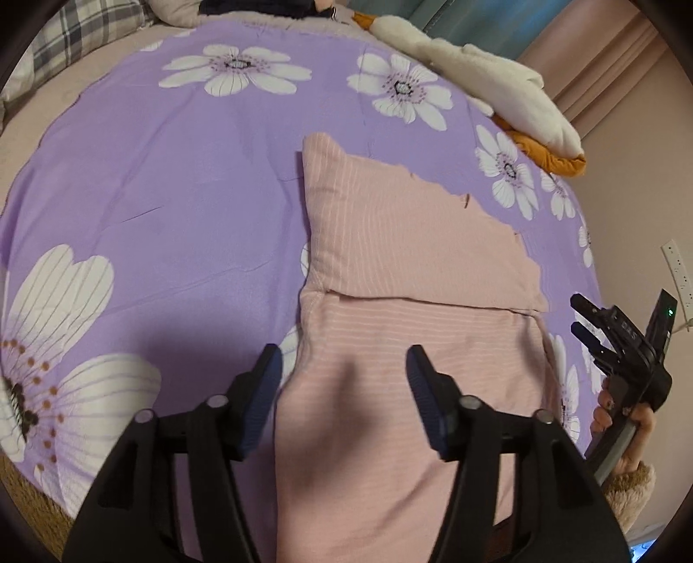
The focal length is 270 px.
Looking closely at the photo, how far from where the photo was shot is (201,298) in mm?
148

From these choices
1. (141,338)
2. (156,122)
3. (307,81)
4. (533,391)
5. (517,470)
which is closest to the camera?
(517,470)

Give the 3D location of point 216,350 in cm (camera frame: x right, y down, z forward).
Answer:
(-7.7, 4.0, 13.9)

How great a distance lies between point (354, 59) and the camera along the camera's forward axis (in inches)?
16.12

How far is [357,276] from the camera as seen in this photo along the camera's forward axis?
18.6 centimetres

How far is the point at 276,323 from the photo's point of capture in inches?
6.45

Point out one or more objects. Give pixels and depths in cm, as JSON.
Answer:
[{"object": "purple floral bedsheet", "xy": [173, 195], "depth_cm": 16.7}, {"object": "pink striped garment", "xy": [416, 277], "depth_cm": 22.7}]

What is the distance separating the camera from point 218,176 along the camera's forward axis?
19.2 centimetres

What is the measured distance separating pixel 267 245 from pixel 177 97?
0.803ft

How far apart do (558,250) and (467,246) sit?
16.91 inches

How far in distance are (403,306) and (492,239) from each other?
0.713ft

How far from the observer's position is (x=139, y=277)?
0.132 metres

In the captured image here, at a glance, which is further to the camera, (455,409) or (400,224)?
(400,224)

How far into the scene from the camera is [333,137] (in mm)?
288

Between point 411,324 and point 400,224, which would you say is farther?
point 400,224

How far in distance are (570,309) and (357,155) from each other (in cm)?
52.0

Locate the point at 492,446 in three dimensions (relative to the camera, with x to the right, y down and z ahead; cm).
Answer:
(3.9, 4.4, 5.3)

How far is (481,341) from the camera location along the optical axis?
0.755ft
